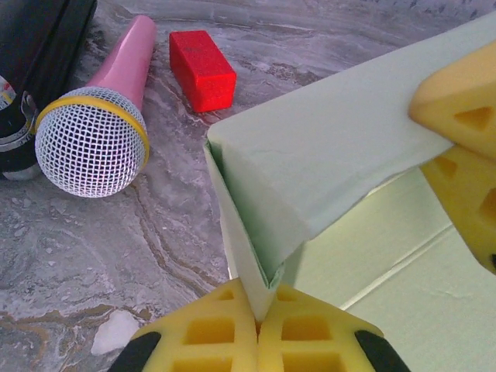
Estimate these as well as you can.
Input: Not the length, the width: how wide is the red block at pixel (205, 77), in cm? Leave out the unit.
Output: 3.9
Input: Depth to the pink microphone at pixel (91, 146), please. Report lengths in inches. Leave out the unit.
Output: 5.4
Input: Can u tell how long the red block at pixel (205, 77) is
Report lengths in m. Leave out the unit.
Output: 0.066
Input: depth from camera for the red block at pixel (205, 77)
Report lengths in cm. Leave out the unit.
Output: 20.1
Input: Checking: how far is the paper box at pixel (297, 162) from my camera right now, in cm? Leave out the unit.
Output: 6.1
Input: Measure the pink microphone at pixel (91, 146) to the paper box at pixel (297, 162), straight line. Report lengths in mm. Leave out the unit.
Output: 111
